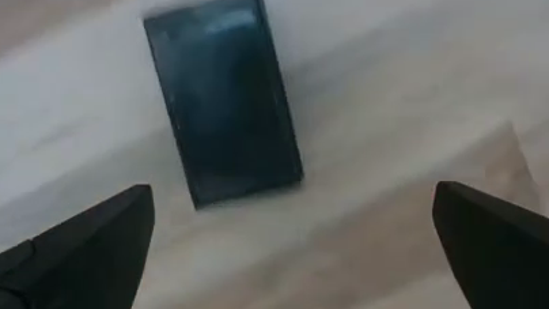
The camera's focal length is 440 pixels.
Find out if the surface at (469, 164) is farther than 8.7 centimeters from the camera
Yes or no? Yes
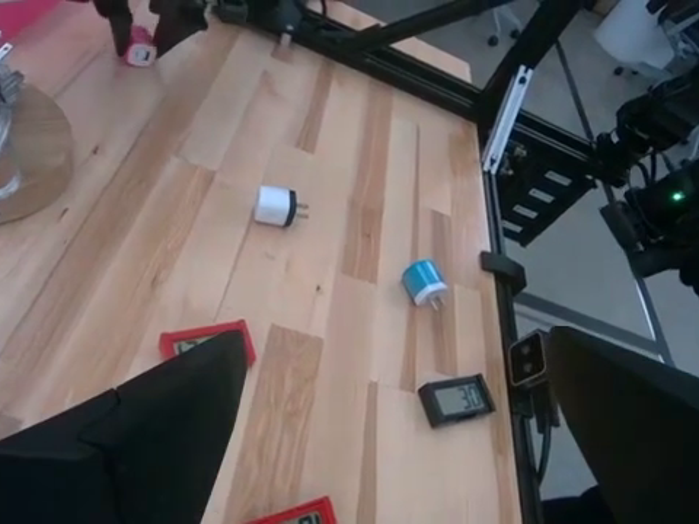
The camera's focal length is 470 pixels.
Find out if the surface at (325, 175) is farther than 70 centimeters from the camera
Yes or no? No
